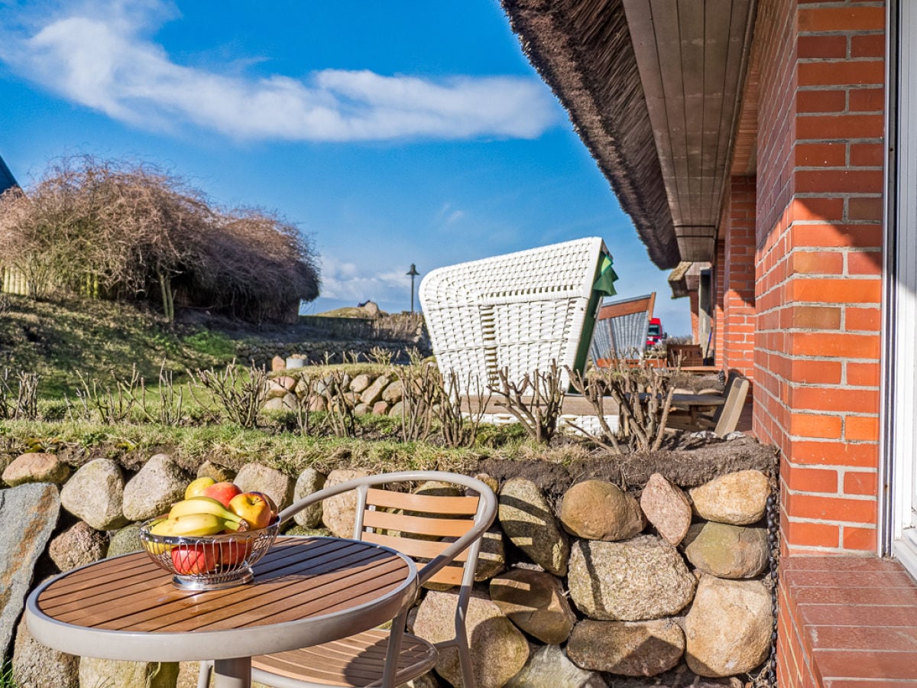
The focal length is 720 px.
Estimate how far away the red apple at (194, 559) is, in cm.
158.6
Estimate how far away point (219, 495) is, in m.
1.712
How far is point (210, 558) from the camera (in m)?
1.605
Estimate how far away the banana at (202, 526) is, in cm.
156.6
